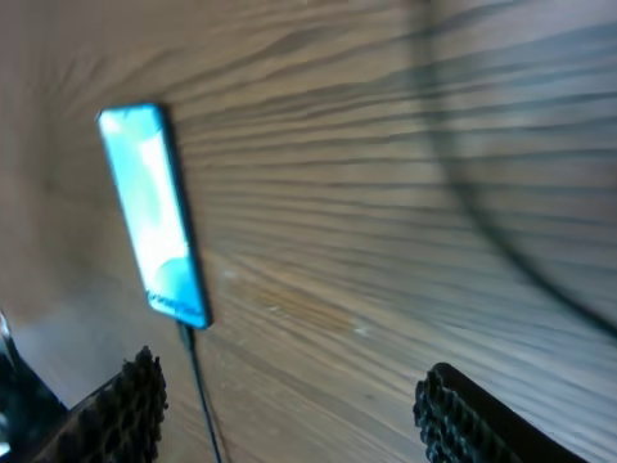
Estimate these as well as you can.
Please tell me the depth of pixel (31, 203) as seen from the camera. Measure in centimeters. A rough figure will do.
48 cm
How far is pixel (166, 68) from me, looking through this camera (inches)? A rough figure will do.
10 in
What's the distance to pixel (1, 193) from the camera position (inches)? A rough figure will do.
22 in
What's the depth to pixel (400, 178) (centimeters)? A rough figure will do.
17 cm
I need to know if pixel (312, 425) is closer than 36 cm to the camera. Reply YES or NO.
YES
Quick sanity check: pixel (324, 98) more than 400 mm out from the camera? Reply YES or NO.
NO
